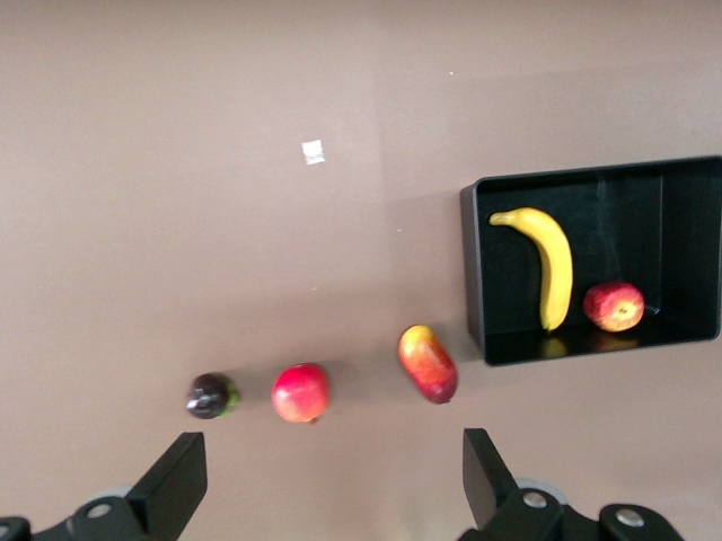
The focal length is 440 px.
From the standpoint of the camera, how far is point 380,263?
632mm

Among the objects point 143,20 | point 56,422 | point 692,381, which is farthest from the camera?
point 692,381

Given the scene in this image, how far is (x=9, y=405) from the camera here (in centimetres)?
64.4

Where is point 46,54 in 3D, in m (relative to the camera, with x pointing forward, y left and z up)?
(0.556, 0.407, 0.283)

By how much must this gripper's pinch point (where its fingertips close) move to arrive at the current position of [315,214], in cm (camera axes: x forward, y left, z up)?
(44.9, 5.9, 14.7)

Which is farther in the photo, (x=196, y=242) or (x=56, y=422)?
(x=56, y=422)

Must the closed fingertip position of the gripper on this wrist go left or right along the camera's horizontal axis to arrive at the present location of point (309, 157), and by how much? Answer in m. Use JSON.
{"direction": "left", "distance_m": 0.065}

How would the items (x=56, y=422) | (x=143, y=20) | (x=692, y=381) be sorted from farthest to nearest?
(x=692, y=381)
(x=56, y=422)
(x=143, y=20)

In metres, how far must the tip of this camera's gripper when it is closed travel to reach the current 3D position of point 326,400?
0.471

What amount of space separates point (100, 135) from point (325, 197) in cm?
31.0

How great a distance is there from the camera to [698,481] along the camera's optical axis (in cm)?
72.9

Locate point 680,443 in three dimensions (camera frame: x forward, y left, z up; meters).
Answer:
(0.714, -0.521, -0.277)

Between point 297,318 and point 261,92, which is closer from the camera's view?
point 261,92

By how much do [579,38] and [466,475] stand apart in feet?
2.094

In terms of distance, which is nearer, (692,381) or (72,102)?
(72,102)

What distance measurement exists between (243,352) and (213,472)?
0.206 m

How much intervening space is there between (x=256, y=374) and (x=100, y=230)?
11.76 inches

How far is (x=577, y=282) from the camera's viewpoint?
65.3 cm

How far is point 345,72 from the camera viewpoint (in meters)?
0.578

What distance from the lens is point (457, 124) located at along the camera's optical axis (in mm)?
599

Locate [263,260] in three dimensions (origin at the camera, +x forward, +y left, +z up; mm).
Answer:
(622, 144, 21)

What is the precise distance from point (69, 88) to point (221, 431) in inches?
20.53

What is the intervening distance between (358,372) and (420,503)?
0.251m

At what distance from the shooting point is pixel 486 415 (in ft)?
2.251

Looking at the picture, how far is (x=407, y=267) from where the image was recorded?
2.085 ft

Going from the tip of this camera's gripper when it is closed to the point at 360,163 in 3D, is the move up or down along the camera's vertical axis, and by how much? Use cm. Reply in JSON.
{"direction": "up", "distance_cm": 21.6}

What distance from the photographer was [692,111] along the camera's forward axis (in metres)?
0.609
